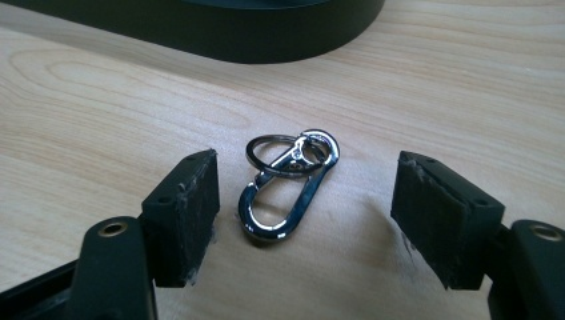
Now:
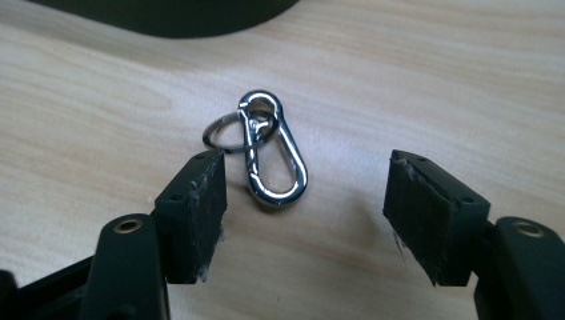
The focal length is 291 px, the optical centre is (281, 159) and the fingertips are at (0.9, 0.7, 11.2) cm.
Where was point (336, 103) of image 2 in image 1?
[412, 123]
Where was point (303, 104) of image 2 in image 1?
[375, 123]
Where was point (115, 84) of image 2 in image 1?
[196, 104]
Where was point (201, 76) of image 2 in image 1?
[279, 98]
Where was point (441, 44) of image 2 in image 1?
[507, 69]
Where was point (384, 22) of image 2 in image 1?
[448, 49]
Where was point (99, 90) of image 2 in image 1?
[179, 109]
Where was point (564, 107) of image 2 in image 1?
out of view
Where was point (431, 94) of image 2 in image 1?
[505, 115]
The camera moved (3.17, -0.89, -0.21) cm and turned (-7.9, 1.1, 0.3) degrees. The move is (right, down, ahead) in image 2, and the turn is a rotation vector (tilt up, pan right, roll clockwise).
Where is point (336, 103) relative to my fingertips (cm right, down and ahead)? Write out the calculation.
Same point in image 1: (412, 123)
Lens distortion: small
Without the rotation = (412, 123) rotated by (7.9, -1.1, -0.3) degrees = (408, 81)
Parallax in x = 408 - 336 = 72 px
Pixels from centre = 408 - 281 = 127 px
Depth = (focal length · move right - pixels from centre · move ahead) / parallax = (291 · 3.17 - 127 · (-0.21)) / 72 = (922.47 - (-26.67)) / 72 = 949.14 / 72 = 13.2 cm
Right of the camera = (x - centre x) · depth / focal length = (336 - 281) · 13.2 / 291 = 2.5 cm
Down from the camera = (y - centre y) · depth / focal length = (103 - 159) · 13.2 / 291 = -2.5 cm
Offset = (right, down, depth) - fingertips = (2.5, -2.5, 13.2) - (0.9, 0.7, 11.2) = (1.6, -3.2, 2.0) cm
Is that point where the fingertips would close? no
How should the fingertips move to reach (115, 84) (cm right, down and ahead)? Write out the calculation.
Same point in image 1: (196, 104)
Lens distortion: small
Without the rotation = (196, 104) rotated by (7.9, -1.1, -0.3) degrees = (186, 61)
Parallax in x = 186 - 115 = 71 px
Pixels from centre = 186 - 281 = -95 px
Depth = (focal length · move right - pixels from centre · move ahead) / parallax = (291 · 3.17 - (-95) · (-0.21)) / 71 = (922.47 - 19.95) / 71 = 902.52 / 71 = 12.7 cm
Right of the camera ≈ -7.4 cm
Down from the camera ≈ -3.3 cm
Offset = (right, down, depth) - fingertips = (-7.4, -3.3, 12.7) - (0.9, 0.7, 11.2) = (-8.3, -4.0, 1.5) cm
Is that point where the fingertips would close? no
